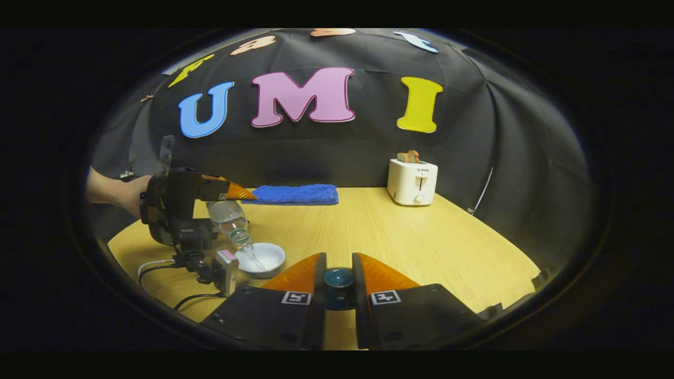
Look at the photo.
- how far away is the point at 253,190 from the camera in this shot
Answer in a sentence.
- Its depth is about 70.8 centimeters.
- how far away is the point at 377,169 from the camera in this shot
Answer in a sentence.
- Its depth is about 68.6 centimeters.
- how far away is the point at 320,105 from the camera in this shot
Answer in a sentence.
- Its depth is about 54.7 centimeters.
- how far away is the point at 247,291 from the camera in this shot
Answer in a sentence.
- Its depth is about 6.4 centimeters.
- how far away is the point at 322,121 from the camera in this shot
Answer in a sentence.
- Its depth is about 57.6 centimeters.
- how far away is the point at 350,229 from the camera in this shot
Answer in a sentence.
- Its depth is about 39.9 centimeters.
- Let me know the depth of the point at 413,203. Answer in a sentence.
- I'd estimate 51.8 centimeters.
